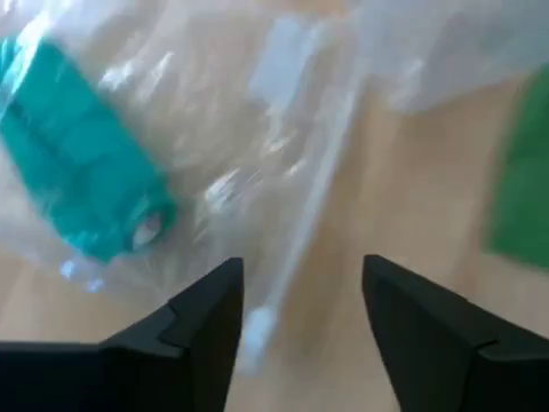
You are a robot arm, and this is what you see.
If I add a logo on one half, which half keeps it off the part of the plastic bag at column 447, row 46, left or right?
left
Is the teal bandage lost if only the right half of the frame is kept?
yes
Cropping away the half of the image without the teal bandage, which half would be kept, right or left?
left
